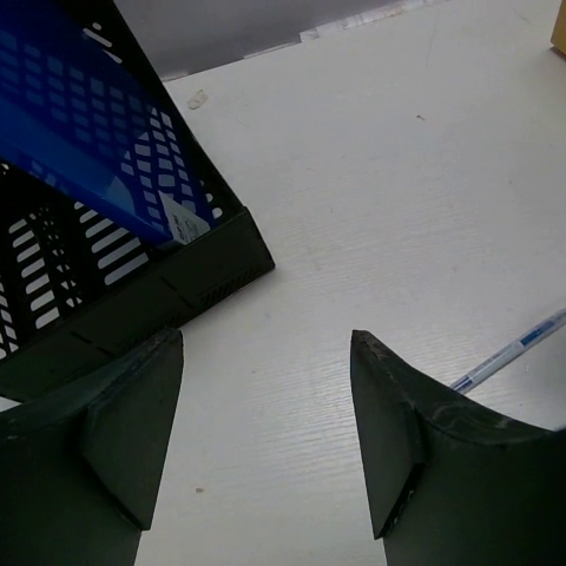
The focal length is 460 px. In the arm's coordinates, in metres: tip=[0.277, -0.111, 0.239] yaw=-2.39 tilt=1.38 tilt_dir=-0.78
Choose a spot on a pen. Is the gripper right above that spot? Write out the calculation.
Pen: at (493, 364)
Where the gripper would land: (335, 452)
Offset right in the picture ≈ 0.124 m
Offset up in the picture ≈ 0.058 m
Picture right, in the arm's axes = (cos(yaw), sin(yaw)) = (cos(-2.39), sin(-2.39)) = (-0.731, -0.683)
Picture up, in the arm's axes = (-sin(yaw), cos(yaw)) = (0.683, -0.731)
Move = offset right × picture right + offset up × picture up = 0.124 × (-0.731, -0.683) + 0.058 × (0.683, -0.731) = (-0.051, -0.127) m
Target = tip + move = (0.277, -0.111) + (-0.051, -0.127) = (0.226, -0.238) m
Length of the move = √((-0.051)² + (-0.127)²) = 0.137 m
Lined up (within 0.02 m)? 0.137 ≥ 0.02, so no
